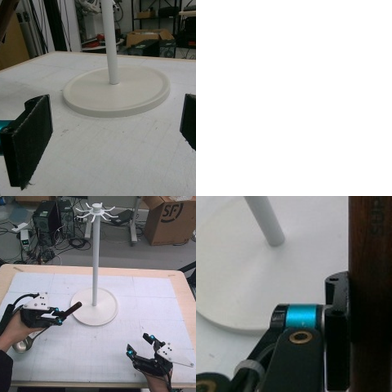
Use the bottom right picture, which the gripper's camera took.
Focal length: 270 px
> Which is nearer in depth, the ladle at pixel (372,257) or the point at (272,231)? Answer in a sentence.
Between the point at (272,231) and the ladle at pixel (372,257), the nearer to the camera turns out to be the ladle at pixel (372,257).
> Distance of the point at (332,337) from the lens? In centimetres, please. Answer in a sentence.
The depth of the point at (332,337) is 7.2 cm.
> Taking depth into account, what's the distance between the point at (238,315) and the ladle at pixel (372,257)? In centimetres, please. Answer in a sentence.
A straight line from the point at (238,315) to the ladle at pixel (372,257) would be 19.6 cm long.
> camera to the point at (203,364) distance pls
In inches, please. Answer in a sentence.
The point at (203,364) sits 10.1 in from the camera.
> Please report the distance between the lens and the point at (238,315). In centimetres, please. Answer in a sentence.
Relative to the camera, the point at (238,315) sits at a depth of 26.2 cm.
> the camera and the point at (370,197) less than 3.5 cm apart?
No
